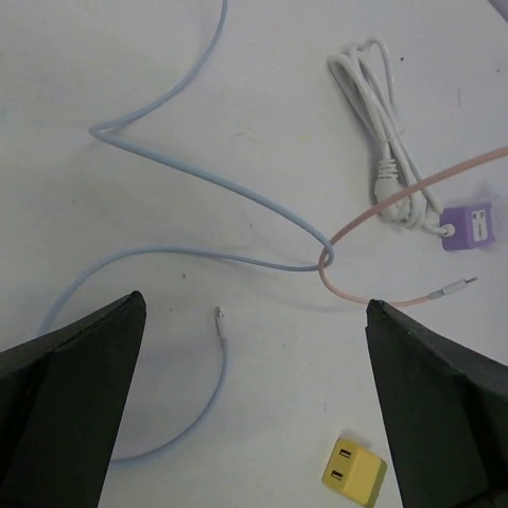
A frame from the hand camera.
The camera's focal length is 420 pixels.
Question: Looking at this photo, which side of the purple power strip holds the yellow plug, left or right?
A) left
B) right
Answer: A

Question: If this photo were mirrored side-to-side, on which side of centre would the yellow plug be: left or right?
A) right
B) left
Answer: B

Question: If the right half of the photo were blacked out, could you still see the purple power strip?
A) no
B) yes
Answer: A

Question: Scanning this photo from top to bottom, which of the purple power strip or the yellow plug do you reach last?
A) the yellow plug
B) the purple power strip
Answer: A

